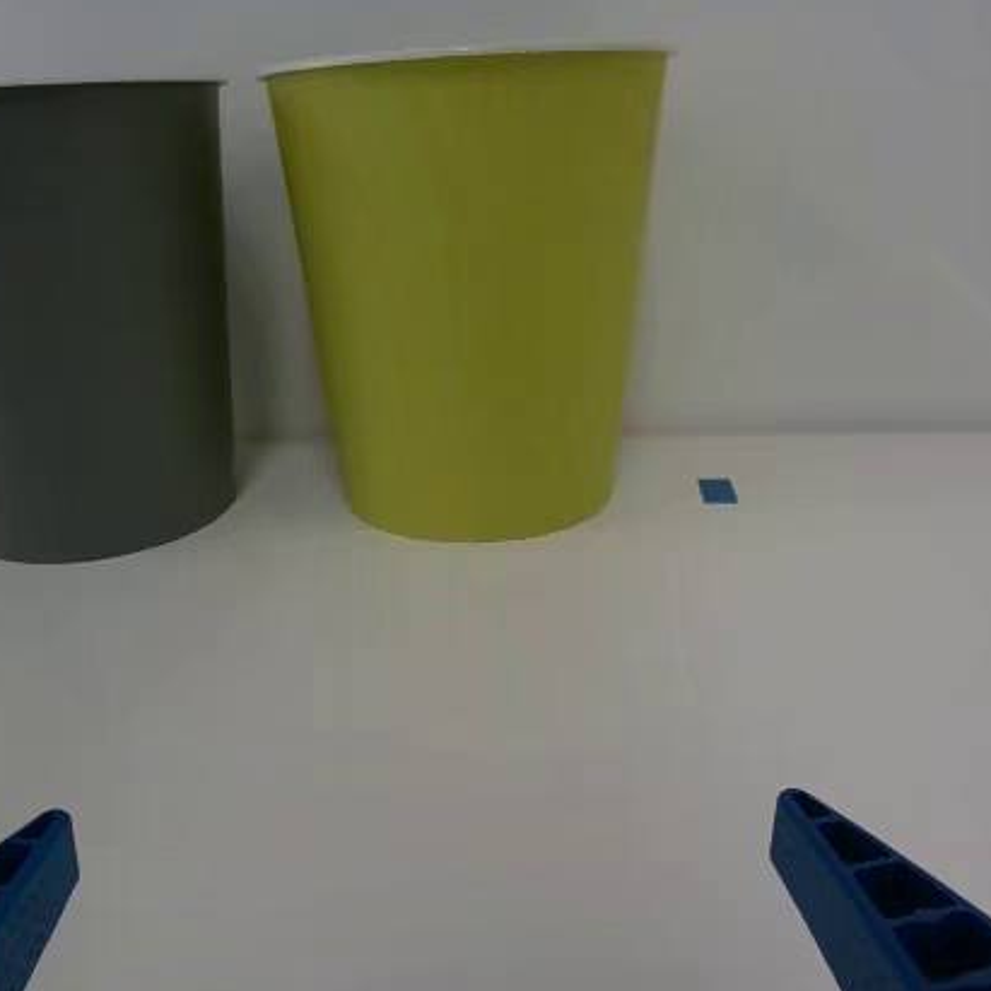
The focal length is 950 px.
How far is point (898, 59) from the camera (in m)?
0.530
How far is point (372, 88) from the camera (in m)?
0.397
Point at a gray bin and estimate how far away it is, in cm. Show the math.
Location: (56, 307)
Edges: (31, 88), (51, 560)
Size in pixels = sqrt((51 - 31)^2 + (560 - 88)^2) = 472 px
Real size ≈ 22.6 cm
Depth = focal length * real size / size in pixels = 950 * 22.6 / 472 = 45.5 cm
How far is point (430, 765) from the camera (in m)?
0.331
